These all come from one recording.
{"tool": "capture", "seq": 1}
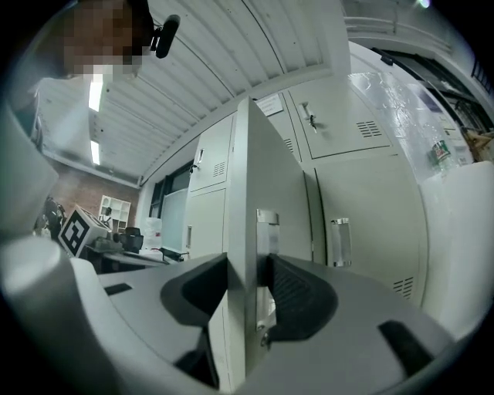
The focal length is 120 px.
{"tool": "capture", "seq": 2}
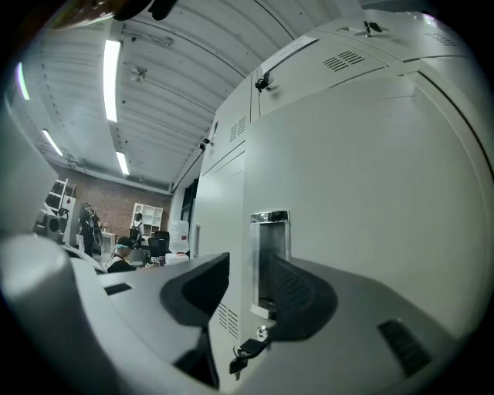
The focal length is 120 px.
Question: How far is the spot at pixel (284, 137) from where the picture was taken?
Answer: The spot at pixel (284, 137) sits about 0.167 m away.

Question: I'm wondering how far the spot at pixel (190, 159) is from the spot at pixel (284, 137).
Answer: About 3.034 m apart.

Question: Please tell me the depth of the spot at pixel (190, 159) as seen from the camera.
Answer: Somewhere near 2.647 m.

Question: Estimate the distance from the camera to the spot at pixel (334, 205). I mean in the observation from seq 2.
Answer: Roughly 0.100 m from the viewpoint.

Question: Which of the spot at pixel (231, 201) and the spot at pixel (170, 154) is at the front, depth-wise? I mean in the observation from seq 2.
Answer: Going with the spot at pixel (231, 201).

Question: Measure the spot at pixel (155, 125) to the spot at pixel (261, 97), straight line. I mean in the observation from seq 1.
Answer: Estimated: 1.913 m.

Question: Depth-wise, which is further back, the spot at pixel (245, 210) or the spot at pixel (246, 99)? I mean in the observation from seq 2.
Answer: I'd go with the spot at pixel (246, 99).

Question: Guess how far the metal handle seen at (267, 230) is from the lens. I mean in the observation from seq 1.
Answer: 0.101 m, roughly.

